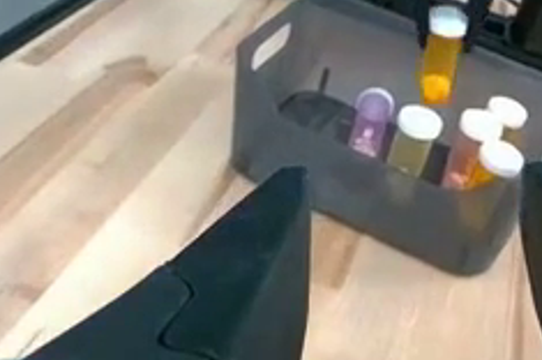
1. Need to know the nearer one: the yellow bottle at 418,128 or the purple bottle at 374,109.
The yellow bottle.
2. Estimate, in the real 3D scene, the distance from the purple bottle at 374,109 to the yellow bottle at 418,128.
Approximately 8.2 centimetres.
